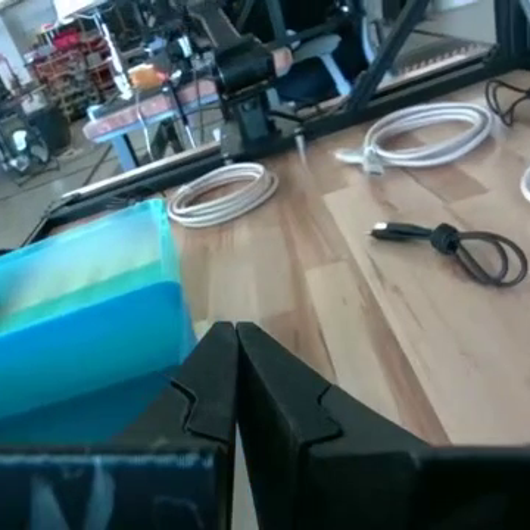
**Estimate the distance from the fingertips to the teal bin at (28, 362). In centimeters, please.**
about 30.2 centimeters

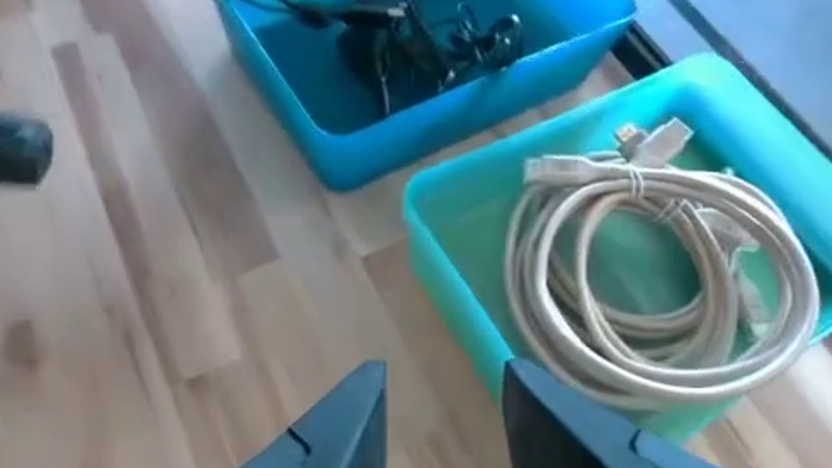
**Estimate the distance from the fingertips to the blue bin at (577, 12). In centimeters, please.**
about 40.9 centimeters

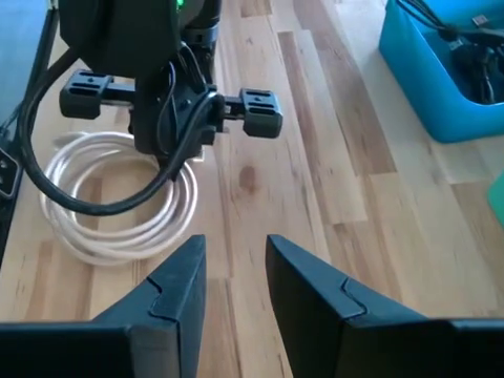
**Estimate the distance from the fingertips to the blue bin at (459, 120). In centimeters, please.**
about 32.3 centimeters

